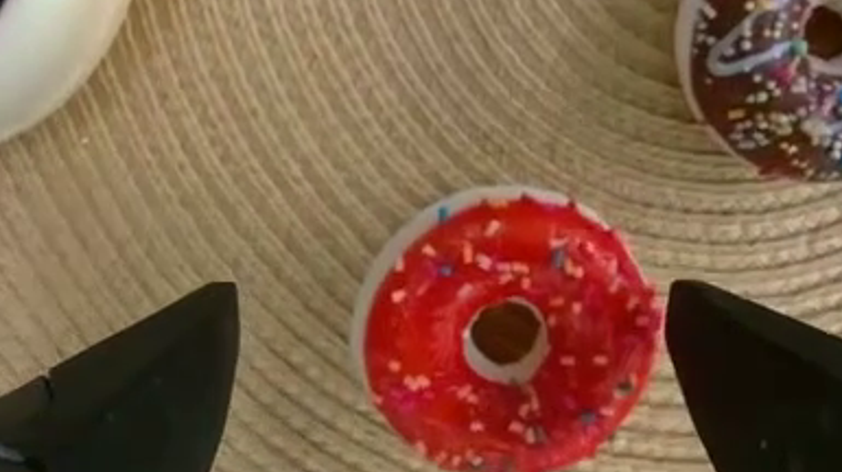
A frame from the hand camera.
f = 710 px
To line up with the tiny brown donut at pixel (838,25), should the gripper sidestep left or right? right
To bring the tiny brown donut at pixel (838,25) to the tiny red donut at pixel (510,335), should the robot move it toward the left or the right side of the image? left
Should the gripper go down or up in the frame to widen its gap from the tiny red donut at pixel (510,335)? up
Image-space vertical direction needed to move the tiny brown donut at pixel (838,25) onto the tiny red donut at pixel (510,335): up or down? down
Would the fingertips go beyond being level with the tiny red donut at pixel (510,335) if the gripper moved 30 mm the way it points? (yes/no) yes
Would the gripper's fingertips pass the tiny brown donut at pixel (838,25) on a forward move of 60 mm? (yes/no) yes
